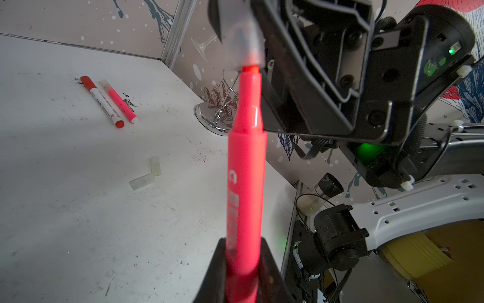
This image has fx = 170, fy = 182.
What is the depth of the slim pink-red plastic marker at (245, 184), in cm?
6.1
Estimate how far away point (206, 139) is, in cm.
49.5
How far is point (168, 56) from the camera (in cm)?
71.9
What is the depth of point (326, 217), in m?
0.33
